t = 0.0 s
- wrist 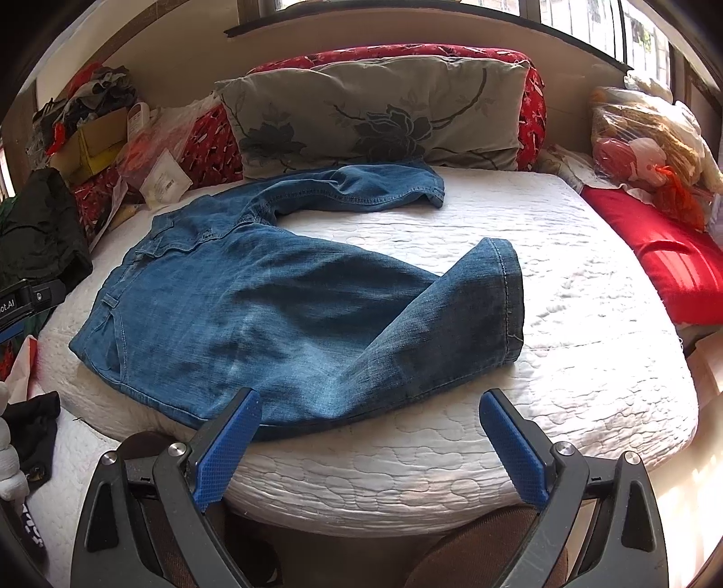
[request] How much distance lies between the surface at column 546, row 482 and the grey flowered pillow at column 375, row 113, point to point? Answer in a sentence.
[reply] The segment joining the surface at column 546, row 482 and the grey flowered pillow at column 375, row 113 has a length of 23.0 inches.
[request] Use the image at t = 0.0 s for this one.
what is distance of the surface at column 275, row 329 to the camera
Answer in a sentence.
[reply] In camera coordinates, the surface at column 275, row 329 has a depth of 9.5 inches.
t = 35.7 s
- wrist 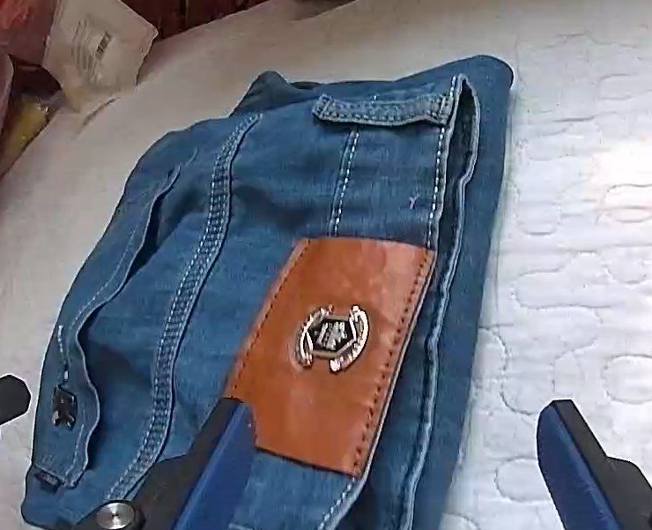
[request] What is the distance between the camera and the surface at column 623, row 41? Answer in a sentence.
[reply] In camera coordinates, the surface at column 623, row 41 has a depth of 8.7 inches.
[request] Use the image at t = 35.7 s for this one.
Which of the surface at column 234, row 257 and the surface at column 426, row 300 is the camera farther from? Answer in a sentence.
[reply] Of the surface at column 234, row 257 and the surface at column 426, row 300, the one sitting further away is the surface at column 234, row 257.
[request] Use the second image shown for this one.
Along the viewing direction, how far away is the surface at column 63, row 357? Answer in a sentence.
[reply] The camera sees the surface at column 63, row 357 at a depth of 9.0 inches.
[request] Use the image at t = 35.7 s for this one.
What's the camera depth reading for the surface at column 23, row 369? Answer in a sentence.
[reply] The surface at column 23, row 369 lies at roughly 14.2 inches from the camera.
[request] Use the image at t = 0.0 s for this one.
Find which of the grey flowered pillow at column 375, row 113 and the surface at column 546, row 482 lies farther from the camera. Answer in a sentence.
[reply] Of the grey flowered pillow at column 375, row 113 and the surface at column 546, row 482, the camera is farther from the grey flowered pillow at column 375, row 113.
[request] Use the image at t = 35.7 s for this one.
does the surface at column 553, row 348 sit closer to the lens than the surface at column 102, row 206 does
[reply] yes
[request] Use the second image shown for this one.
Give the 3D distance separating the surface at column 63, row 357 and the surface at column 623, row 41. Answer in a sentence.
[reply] The distance of the surface at column 63, row 357 from the surface at column 623, row 41 is about 12.1 inches.
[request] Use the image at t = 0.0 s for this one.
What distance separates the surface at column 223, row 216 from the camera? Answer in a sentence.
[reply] The distance from the camera to the surface at column 223, row 216 is 15.2 inches.
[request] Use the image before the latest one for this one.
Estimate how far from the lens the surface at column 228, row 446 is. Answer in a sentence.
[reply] The estimated depth of the surface at column 228, row 446 from the camera is 3.2 inches.
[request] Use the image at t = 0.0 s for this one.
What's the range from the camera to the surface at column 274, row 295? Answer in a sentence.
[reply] Relative to the camera, the surface at column 274, row 295 sits at a depth of 9.7 inches.
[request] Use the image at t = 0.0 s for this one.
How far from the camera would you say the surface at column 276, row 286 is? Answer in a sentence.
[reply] Judging by eye, the surface at column 276, row 286 is 9.7 inches from the camera.
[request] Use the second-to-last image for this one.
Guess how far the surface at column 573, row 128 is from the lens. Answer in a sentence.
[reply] The surface at column 573, row 128 has a depth from the camera of 25.3 inches.
